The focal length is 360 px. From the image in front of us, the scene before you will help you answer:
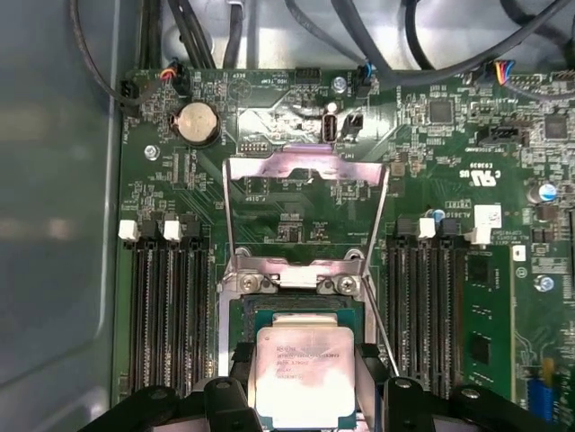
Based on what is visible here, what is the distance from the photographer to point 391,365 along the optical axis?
0.556ft

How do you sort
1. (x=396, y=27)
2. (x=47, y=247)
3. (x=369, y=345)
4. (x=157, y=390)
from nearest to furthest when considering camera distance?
(x=157, y=390)
(x=47, y=247)
(x=369, y=345)
(x=396, y=27)

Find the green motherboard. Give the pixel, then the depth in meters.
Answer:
(181, 179), 0.179 meters

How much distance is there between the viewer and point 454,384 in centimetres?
16.7

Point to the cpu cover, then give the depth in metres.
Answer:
[305, 163], 0.131 metres

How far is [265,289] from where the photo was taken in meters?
0.169

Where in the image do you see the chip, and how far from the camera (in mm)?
(303, 370), 155 mm

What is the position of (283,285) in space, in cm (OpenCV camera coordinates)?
(-0.1, 3.1, 16.9)

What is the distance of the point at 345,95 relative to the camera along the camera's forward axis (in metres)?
0.181

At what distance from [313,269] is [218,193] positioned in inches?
2.36

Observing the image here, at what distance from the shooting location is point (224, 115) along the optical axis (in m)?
0.181

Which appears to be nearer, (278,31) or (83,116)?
(83,116)

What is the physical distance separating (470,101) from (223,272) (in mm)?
151

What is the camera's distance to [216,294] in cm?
17.3

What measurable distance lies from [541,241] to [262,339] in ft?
0.470

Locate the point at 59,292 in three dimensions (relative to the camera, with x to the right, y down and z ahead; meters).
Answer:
(-0.088, 0.028, 0.138)

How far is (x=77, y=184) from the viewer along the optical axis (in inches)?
5.86

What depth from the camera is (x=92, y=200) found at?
6.29 inches

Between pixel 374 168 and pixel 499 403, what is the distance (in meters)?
0.082

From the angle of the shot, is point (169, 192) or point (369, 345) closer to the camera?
point (369, 345)
